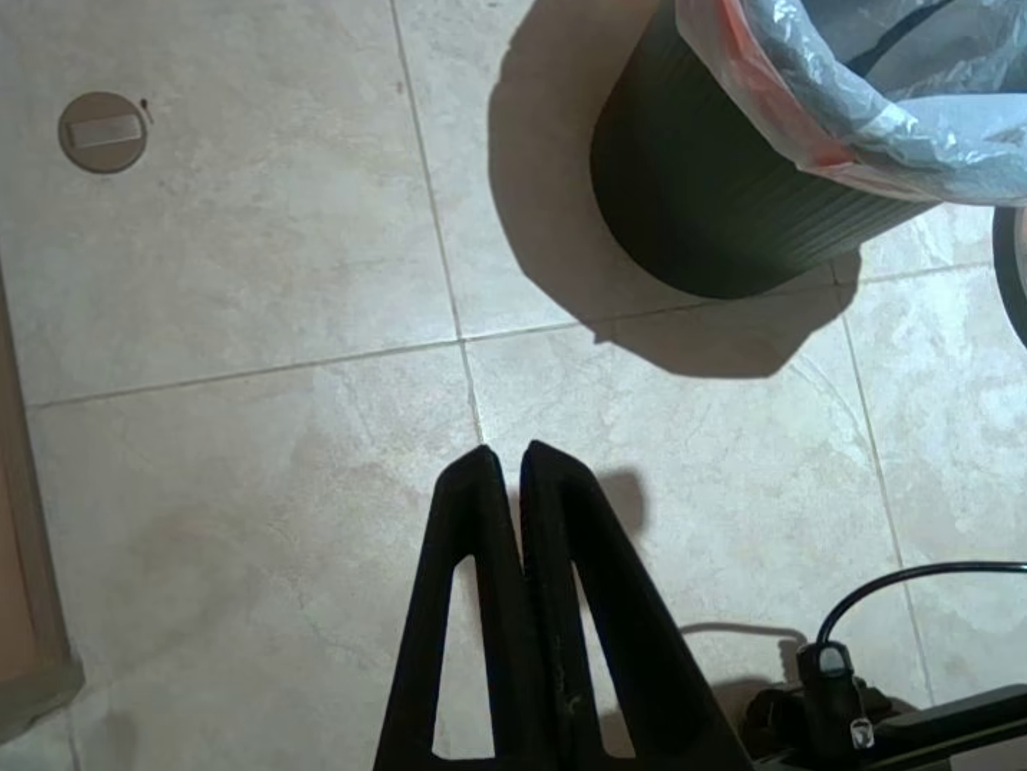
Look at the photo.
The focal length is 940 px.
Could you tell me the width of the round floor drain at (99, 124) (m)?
0.060 metres

